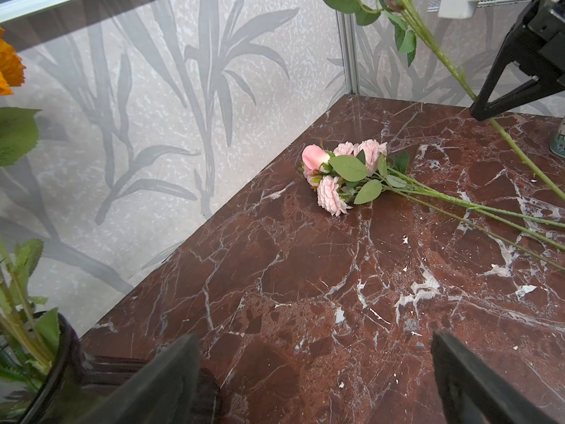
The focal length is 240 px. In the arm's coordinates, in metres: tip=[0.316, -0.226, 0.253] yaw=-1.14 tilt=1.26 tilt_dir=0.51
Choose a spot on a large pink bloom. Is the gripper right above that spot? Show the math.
Large pink bloom: pixel (329, 201)
Spot straight below the gripper: (369, 419)
Gap right in the image ≈ -0.020 m
Gap up in the image ≈ 0.281 m
Image right, in the arm's axes = (cos(yaw), sin(yaw)) = (cos(-1.14), sin(-1.14)) = (0.418, -0.909)
Image up, in the arm's axes = (-sin(yaw), cos(yaw)) = (0.909, 0.418)
Move = gap right · image right + gap up · image up = -0.020 · (0.418, -0.909) + 0.281 · (0.909, 0.418) = (0.247, 0.136) m
New position = tip + move = (0.316, -0.226) + (0.247, 0.136) = (0.563, -0.090) m
Distance to move = √(0.247² + 0.136²) = 0.282 m
Lined up (within 0.02 m)? 0.282 ≥ 0.02, so no
